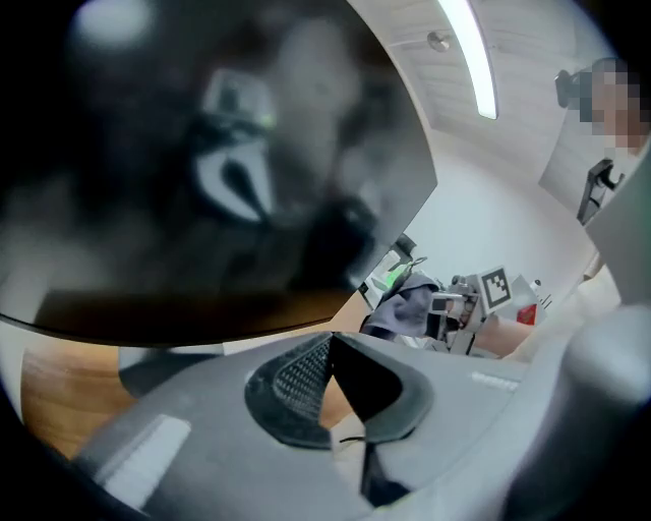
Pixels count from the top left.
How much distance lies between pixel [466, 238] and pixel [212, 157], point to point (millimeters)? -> My estimate is 2051 mm.
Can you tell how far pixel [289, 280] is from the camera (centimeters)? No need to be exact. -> Maybe 16 cm.
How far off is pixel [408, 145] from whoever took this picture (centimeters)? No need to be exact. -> Maybe 13 cm.
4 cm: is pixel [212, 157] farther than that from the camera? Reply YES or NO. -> YES
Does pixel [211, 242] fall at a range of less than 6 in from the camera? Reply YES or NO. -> YES
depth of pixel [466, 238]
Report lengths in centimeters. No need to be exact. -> Pixel [466, 238] sits about 135 cm away.
